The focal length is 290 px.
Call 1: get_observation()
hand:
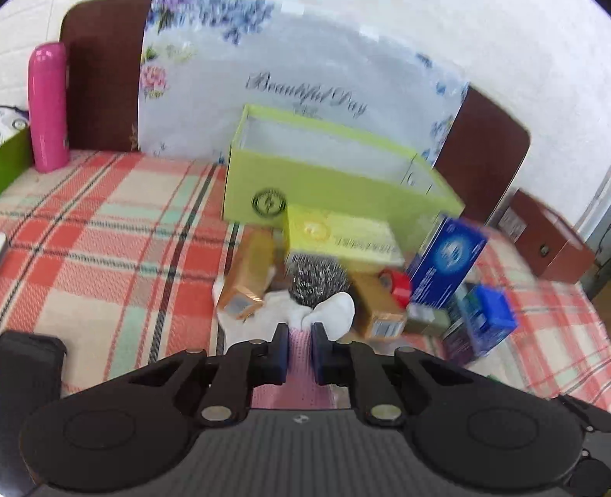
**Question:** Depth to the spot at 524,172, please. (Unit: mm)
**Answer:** About 499 mm

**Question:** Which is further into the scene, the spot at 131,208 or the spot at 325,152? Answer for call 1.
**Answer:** The spot at 325,152

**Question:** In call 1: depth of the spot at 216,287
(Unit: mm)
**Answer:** About 237 mm

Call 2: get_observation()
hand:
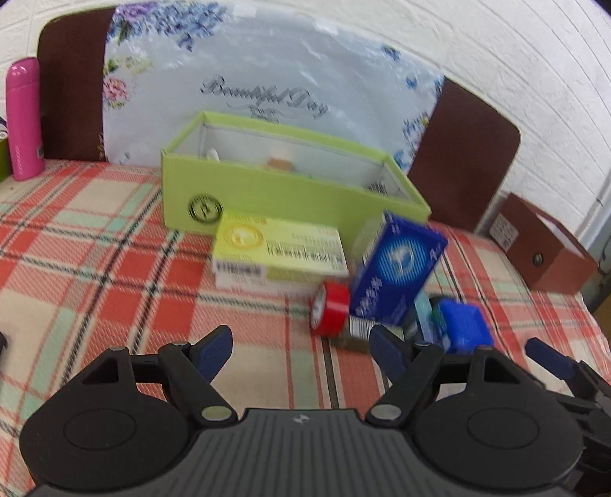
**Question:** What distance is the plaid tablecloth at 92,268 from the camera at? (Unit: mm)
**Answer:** About 216 mm

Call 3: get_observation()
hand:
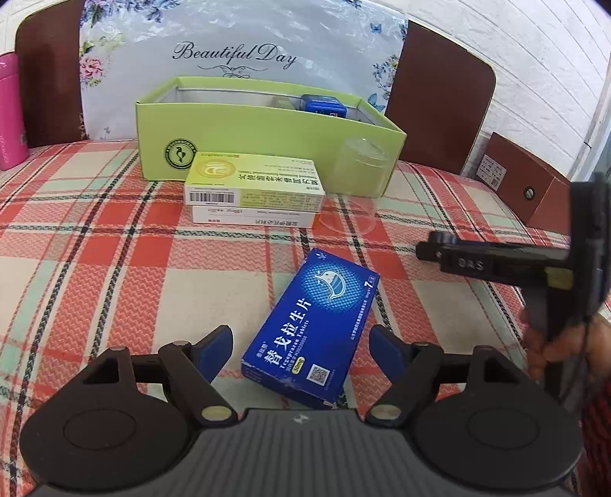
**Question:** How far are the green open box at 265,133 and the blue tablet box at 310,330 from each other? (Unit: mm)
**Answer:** About 190 mm

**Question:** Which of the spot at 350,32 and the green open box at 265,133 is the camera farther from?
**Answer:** The spot at 350,32

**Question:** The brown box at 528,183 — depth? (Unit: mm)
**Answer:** About 396 mm

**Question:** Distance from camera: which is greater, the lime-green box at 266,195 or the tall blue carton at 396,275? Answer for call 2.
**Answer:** The lime-green box

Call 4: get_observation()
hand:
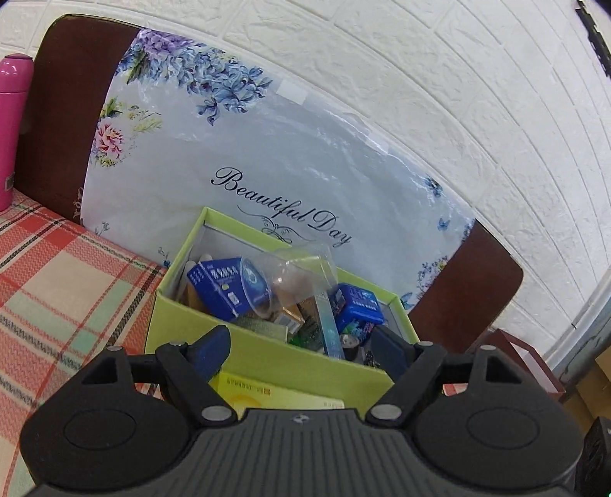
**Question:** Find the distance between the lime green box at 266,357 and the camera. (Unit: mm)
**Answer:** About 201 mm

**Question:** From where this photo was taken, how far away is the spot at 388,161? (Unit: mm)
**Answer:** About 305 mm

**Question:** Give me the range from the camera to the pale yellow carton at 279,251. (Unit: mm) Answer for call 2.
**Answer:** About 250 mm

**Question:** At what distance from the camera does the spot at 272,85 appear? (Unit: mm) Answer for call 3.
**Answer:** About 361 mm

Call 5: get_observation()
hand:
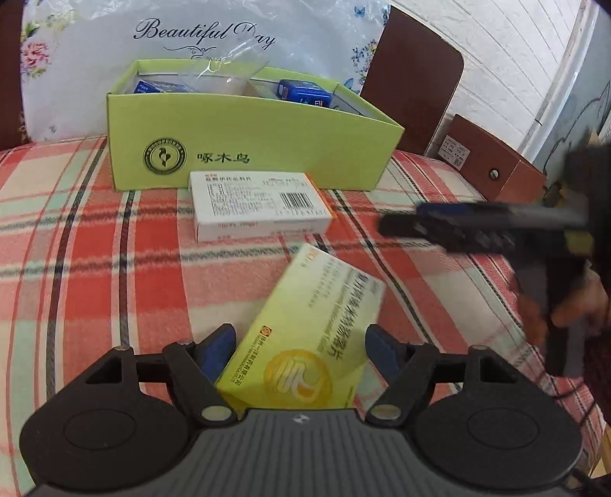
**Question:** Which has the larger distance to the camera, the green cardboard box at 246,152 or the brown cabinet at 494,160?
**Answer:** The brown cabinet

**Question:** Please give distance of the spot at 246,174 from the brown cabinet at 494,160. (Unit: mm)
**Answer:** About 480 mm

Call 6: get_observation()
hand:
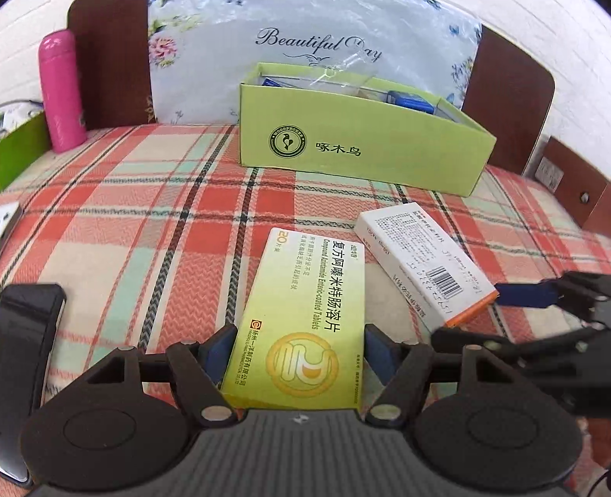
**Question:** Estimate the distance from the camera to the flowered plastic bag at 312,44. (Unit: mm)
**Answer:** About 321 mm

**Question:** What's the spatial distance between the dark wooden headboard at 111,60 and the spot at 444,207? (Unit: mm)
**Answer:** About 508 mm

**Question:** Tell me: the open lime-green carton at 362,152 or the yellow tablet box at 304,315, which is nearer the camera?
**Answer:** The yellow tablet box

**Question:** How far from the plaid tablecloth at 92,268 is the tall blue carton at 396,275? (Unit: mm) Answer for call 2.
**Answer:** About 274 mm

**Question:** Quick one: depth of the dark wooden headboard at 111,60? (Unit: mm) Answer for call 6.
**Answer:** About 290 mm

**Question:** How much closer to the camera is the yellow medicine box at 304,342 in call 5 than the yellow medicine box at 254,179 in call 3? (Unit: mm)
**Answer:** 98 mm

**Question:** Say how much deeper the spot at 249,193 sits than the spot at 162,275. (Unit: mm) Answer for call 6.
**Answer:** About 74 mm

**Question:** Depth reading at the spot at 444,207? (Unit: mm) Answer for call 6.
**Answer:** About 292 mm

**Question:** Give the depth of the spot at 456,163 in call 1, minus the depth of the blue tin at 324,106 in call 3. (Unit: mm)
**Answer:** 111 mm

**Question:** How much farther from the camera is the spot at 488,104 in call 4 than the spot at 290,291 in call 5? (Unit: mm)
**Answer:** 136 mm

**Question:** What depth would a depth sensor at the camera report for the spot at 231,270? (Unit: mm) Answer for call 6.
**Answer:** About 193 mm

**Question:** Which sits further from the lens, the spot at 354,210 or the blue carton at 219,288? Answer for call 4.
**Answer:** The spot at 354,210

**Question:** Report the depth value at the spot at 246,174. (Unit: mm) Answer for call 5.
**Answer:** About 244 mm

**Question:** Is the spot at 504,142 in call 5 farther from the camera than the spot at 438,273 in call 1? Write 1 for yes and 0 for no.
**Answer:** 1

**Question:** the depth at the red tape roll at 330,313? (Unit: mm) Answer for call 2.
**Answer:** About 215 mm

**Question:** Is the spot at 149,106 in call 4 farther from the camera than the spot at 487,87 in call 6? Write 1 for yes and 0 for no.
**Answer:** 0

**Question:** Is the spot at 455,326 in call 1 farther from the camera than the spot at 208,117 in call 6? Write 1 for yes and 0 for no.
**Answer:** 0

